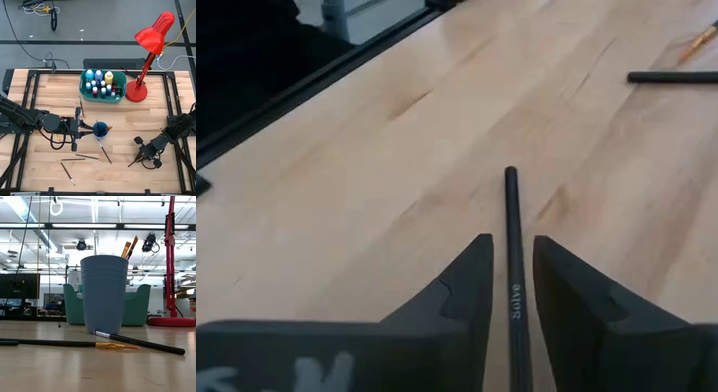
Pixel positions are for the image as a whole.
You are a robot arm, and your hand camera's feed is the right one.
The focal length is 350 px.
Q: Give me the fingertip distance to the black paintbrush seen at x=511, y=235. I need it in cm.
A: 2.2 centimetres
